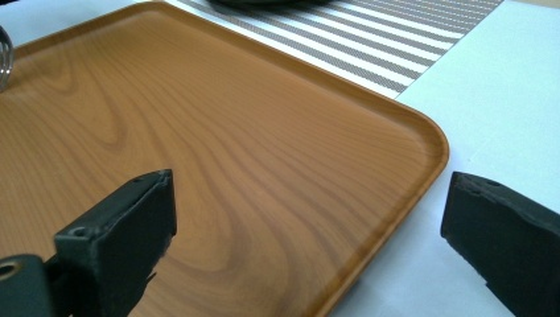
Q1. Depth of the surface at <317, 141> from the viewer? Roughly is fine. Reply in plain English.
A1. From the lens, the surface at <317, 141> is about 183 millimetres away.

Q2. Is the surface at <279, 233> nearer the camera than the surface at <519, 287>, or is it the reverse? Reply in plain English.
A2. Checking the surface at <279, 233> against the surface at <519, 287>, the one with less depth is the surface at <519, 287>.

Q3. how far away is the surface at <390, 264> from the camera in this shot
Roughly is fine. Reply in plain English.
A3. The surface at <390, 264> sits 133 millimetres from the camera.

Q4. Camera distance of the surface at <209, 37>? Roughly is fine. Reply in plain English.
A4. The camera sees the surface at <209, 37> at a depth of 291 millimetres.

